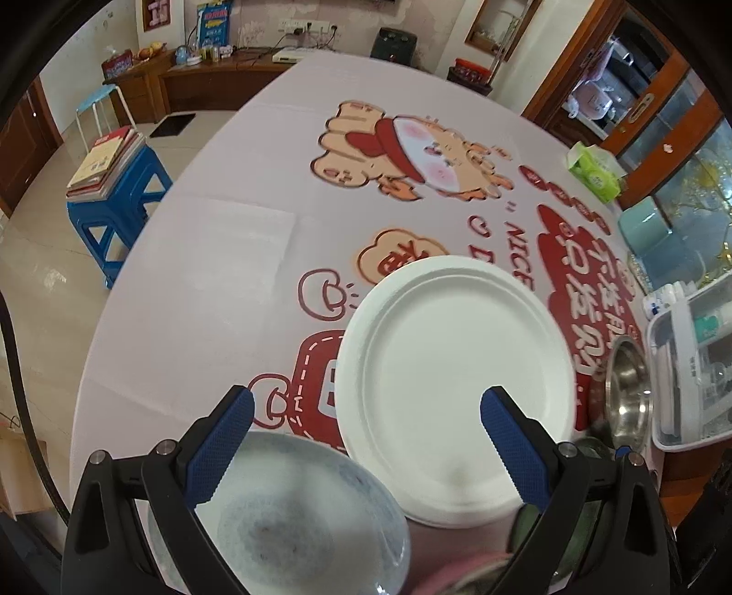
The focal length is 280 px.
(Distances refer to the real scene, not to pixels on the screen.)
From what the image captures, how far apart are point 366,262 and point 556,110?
1.443m

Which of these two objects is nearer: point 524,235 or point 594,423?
point 594,423

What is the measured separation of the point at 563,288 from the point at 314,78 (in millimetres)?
510

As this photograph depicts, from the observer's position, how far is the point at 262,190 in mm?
247

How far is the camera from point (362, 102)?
347mm

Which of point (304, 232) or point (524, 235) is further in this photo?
point (524, 235)

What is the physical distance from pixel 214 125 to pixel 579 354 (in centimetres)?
197.7

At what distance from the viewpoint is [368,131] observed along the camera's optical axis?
316 millimetres

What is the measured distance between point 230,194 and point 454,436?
0.298 meters

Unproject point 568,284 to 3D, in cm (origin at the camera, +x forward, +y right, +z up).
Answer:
(29.4, 26.4, 3.4)

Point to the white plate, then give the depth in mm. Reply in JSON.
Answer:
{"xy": [457, 389], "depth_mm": 214}

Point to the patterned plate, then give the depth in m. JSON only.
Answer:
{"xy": [283, 517], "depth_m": 0.152}

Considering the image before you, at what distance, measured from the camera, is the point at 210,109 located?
51.65 inches

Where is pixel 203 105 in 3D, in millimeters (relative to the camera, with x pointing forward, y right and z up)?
(1272, -1076, 1370)

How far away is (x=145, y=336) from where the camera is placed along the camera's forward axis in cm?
17.5

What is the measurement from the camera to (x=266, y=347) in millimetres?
196

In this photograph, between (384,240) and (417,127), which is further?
(417,127)

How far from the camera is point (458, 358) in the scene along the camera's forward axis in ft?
0.734

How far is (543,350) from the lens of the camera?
24.2cm
